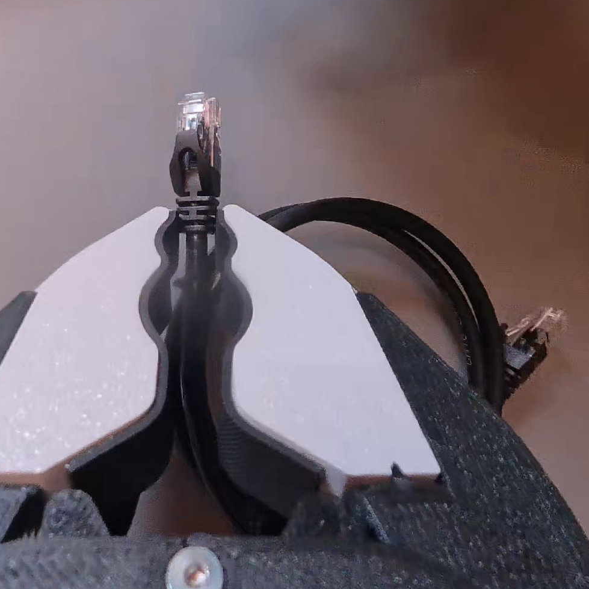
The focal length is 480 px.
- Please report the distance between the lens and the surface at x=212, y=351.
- About 155 mm
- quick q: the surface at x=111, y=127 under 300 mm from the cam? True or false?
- True
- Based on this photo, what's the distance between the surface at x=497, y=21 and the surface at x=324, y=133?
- About 98 mm
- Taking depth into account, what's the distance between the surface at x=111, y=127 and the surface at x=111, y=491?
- About 119 mm
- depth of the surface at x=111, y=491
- About 70 mm
